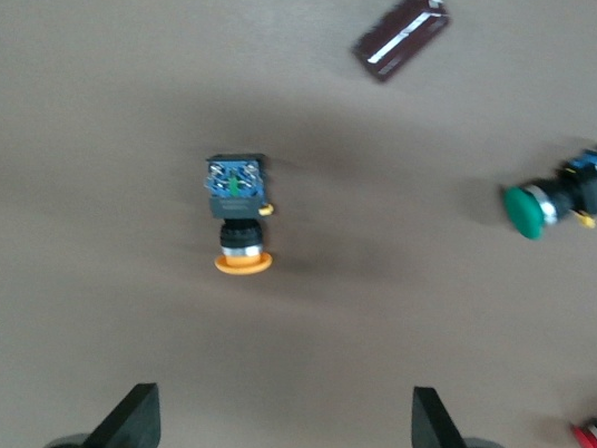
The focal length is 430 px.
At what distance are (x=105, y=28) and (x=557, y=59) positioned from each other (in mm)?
286

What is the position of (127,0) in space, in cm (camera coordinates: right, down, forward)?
(-10.5, -13.8, 27.3)

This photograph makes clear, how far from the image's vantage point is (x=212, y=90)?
28.8 centimetres

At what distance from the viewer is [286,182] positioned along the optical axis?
1.000 ft

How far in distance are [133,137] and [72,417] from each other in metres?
0.265

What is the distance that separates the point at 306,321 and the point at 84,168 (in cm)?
19.8

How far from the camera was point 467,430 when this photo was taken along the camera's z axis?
366 millimetres

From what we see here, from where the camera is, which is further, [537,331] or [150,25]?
[537,331]

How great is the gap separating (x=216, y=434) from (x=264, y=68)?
0.311 metres

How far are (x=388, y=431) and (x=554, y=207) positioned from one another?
236 mm

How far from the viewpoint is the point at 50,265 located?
1.111 ft

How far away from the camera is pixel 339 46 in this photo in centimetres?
27.3

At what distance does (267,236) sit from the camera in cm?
31.9

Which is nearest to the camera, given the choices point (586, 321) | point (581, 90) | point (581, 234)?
point (581, 90)

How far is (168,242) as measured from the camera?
326 mm

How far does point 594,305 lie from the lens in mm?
319

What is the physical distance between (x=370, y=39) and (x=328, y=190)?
3.97 inches

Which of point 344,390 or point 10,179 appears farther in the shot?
point 344,390

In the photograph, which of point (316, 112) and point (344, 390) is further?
point (344, 390)

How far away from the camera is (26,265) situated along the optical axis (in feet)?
1.116

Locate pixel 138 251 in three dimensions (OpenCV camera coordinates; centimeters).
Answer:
(-12.0, 2.1, 33.0)

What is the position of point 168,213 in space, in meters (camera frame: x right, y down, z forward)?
(-0.094, -0.008, 0.318)

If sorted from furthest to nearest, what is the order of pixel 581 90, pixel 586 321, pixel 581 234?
pixel 586 321 → pixel 581 234 → pixel 581 90
